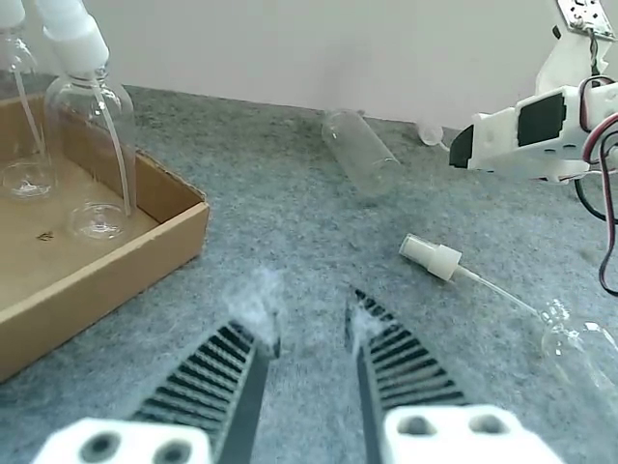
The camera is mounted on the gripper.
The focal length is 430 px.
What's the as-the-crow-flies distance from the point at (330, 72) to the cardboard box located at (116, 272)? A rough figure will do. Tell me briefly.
approx 32 centimeters
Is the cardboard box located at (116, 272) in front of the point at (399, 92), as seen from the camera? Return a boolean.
true
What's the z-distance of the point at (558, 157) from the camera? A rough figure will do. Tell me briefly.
I'd estimate 24 centimeters.
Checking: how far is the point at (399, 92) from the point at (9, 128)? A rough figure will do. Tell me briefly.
roughly 37 centimeters
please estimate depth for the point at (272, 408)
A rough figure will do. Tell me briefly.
Approximately 21 centimeters.
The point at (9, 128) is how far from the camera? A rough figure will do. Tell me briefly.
I'd estimate 26 centimeters.
